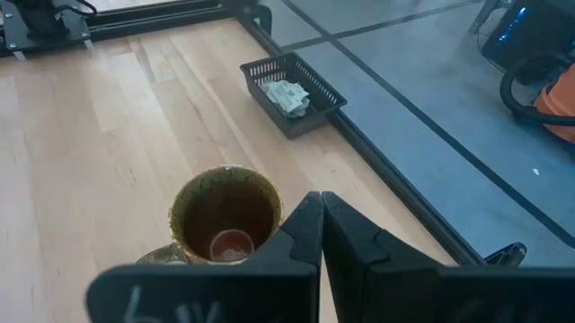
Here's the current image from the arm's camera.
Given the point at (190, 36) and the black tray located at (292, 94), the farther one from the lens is the point at (190, 36).
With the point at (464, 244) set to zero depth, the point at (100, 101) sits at 0.101m.
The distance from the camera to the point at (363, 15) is 2.647m.
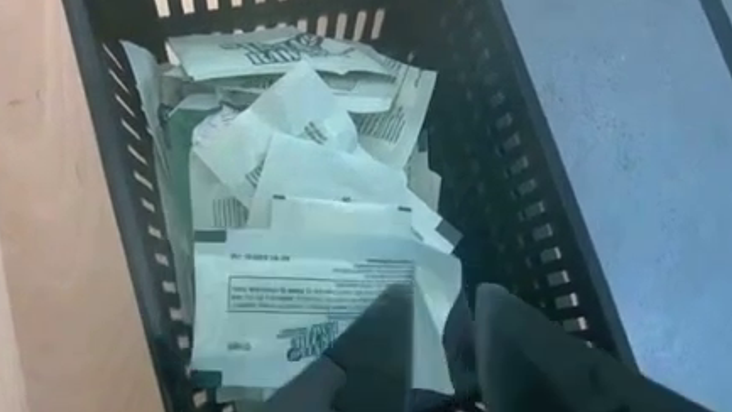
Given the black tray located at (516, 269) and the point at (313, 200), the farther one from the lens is the black tray located at (516, 269).
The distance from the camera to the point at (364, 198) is 0.131m.
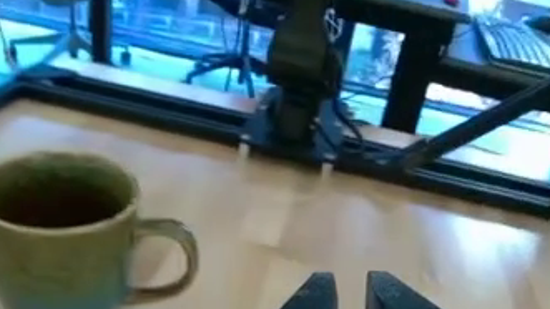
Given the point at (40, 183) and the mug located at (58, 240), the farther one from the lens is the point at (40, 183).
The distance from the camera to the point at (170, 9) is 3.511m.
